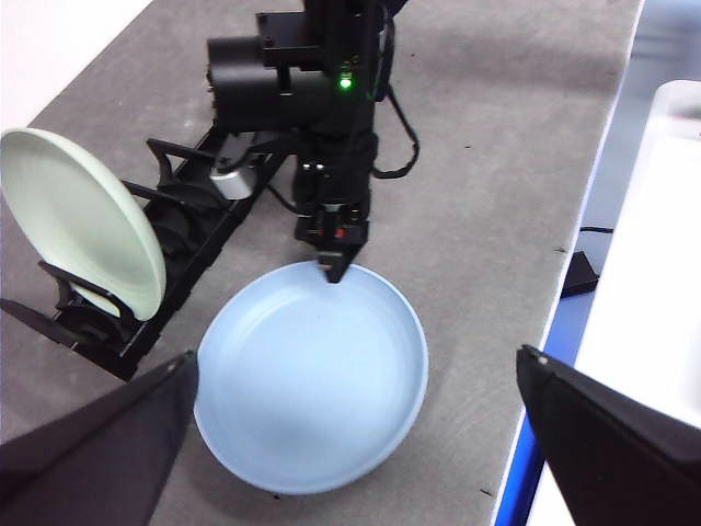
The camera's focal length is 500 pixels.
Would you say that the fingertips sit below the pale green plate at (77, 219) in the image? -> yes
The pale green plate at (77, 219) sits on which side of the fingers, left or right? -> left
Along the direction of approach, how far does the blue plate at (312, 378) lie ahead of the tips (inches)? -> 10.1 in
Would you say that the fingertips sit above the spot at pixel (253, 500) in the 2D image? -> yes
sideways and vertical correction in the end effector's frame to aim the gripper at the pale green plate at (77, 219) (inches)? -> 10.5 in left / 2.2 in down
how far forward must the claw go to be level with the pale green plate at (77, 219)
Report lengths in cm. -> 34.3 cm
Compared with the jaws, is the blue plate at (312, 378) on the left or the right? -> left
